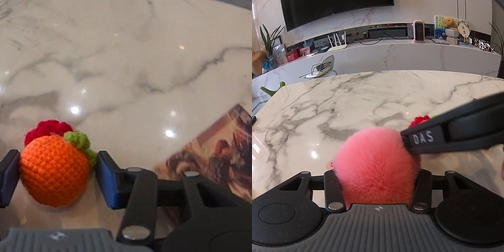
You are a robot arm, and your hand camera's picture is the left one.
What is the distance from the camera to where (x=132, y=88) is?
217 millimetres

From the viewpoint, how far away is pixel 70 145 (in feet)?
0.415

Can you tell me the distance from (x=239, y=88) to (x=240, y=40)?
7.3cm

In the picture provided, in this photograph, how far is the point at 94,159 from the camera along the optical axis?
0.133 meters

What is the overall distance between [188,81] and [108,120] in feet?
0.262

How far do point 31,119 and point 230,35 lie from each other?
0.727ft

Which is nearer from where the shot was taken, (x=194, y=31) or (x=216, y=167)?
(x=216, y=167)

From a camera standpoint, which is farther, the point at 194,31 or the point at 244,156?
the point at 194,31

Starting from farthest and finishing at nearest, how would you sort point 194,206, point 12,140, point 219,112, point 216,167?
point 219,112 → point 12,140 → point 216,167 → point 194,206

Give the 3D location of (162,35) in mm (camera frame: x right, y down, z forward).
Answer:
(40, -89, 258)

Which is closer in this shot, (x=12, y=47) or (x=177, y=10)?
(x=12, y=47)

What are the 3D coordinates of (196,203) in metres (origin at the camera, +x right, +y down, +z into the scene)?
(0.023, 0.024, 0.077)

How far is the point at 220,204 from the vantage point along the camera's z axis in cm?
8.3

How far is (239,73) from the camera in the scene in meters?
0.234

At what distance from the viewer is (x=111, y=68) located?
0.749 ft

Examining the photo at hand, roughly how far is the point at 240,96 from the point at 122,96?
0.106 meters

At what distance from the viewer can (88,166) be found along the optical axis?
130 millimetres

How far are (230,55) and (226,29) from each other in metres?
0.043

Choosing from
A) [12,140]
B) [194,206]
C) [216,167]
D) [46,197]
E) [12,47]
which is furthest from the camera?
[12,47]

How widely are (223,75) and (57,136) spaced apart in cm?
16.8

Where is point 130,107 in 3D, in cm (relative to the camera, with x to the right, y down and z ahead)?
(0.3, -1.4, 20.7)

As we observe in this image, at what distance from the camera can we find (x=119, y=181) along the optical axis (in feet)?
0.338

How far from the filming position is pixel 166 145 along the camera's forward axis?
0.190m
